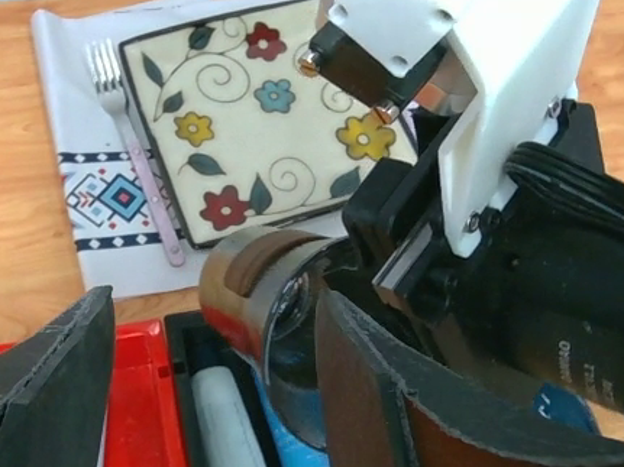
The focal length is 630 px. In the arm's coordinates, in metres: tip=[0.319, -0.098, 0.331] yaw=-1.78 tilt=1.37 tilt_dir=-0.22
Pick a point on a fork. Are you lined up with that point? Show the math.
Fork: pixel (99, 51)
Going straight down, the gripper lands at: (198, 447)
Gap right in the picture: about -0.094 m
Gap up in the picture: about 0.335 m
Picture right, in the arm's axes = (cos(yaw), sin(yaw)) = (cos(-1.78), sin(-1.78)) = (-0.208, -0.978)
Picture up, in the arm's axes = (-sin(yaw), cos(yaw)) = (0.978, -0.208)
Move = gap right * picture right + gap up * picture up = -0.094 * (-0.208, -0.978) + 0.335 * (0.978, -0.208) = (0.347, 0.022) m
New position = tip + move = (0.319, -0.098) + (0.347, 0.022) = (0.666, -0.076) m
Length of the move = sqrt(0.347^2 + 0.022^2) = 0.348 m
Lined up (within 0.02 m)? 0.348 >= 0.02, so no
